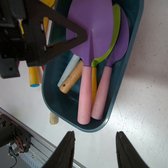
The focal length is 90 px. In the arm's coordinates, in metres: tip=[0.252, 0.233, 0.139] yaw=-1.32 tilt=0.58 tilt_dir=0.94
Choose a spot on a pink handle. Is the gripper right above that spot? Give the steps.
Pink handle: pixel (85, 94)
Going straight down, the gripper lands at: (119, 105)
Offset right in the picture ≈ -0.054 m
Offset up in the picture ≈ 0.028 m
Picture right, in the arm's axes = (cos(yaw), sin(yaw)) = (cos(-1.32), sin(-1.32)) = (0.248, -0.969)
Picture up, in the arm's axes = (-sin(yaw), cos(yaw)) = (0.969, 0.248)
Move = offset right * picture right + offset up * picture up = -0.054 * (0.248, -0.969) + 0.028 * (0.969, 0.248) = (0.014, 0.059) m
Target = tip + move = (0.252, 0.233) + (0.014, 0.059) = (0.266, 0.292) m
Length of the move = sqrt(0.014^2 + 0.059^2) = 0.061 m
Lined up (within 0.02 m)? 0.061 >= 0.02, so no
